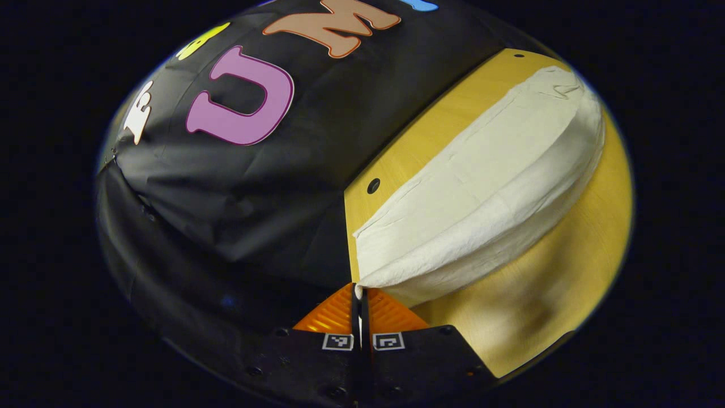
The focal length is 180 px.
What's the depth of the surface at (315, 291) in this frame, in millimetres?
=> The depth is 686 millimetres.
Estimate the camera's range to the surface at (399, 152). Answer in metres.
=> It's roughly 0.490 metres from the lens.
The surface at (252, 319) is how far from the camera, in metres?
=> Somewhere near 0.412 metres.
